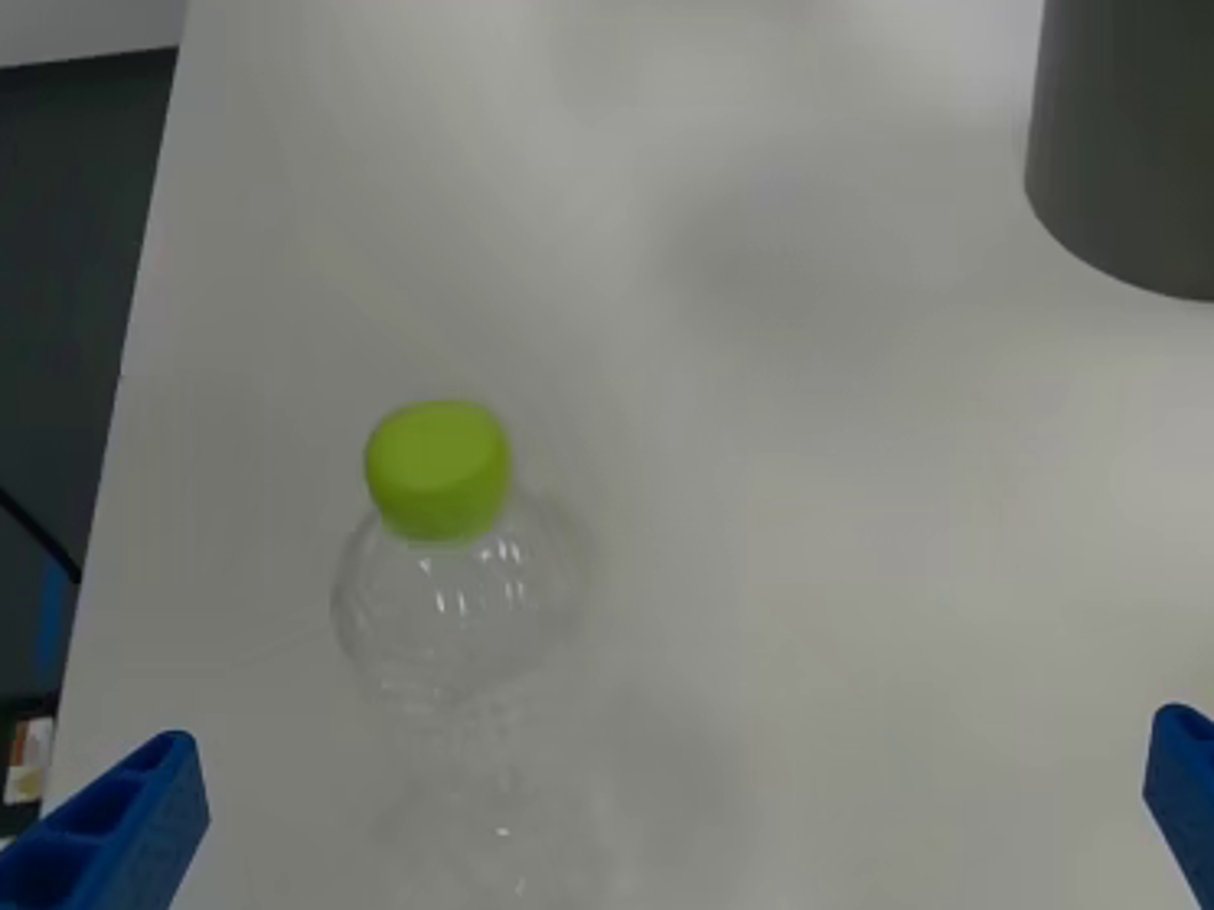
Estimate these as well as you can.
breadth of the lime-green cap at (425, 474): 0.030 meters
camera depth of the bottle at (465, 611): 0.280 meters
